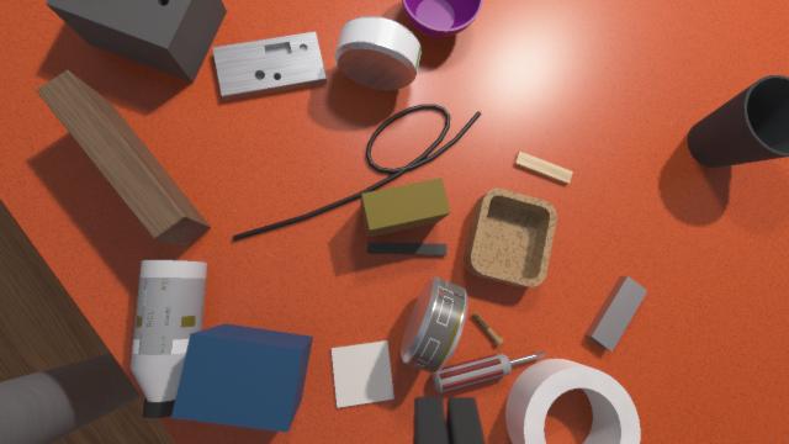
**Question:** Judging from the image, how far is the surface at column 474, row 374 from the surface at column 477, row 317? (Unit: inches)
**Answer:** 2.2

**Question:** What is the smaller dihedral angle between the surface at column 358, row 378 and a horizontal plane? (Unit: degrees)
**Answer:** 0

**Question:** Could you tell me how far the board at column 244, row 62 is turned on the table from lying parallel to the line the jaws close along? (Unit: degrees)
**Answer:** 14

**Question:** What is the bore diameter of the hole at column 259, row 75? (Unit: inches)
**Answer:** 0.4

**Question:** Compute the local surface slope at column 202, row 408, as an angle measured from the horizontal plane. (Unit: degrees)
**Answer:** 0

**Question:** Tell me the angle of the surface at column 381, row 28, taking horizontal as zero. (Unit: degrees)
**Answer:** 0

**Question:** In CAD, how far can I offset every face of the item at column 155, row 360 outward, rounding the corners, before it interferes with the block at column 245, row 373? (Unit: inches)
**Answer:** 0.4

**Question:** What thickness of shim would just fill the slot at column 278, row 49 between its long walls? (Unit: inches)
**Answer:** 0.6

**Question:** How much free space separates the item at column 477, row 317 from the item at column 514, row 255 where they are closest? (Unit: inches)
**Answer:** 1.4

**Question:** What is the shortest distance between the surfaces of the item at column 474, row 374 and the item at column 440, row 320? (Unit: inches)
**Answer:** 0.6

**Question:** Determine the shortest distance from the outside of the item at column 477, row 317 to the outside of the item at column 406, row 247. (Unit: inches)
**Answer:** 2.6

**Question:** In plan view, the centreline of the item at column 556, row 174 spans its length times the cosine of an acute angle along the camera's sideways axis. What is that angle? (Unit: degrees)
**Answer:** 20

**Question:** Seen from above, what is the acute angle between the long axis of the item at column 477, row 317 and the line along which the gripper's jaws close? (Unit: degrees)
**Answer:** 47

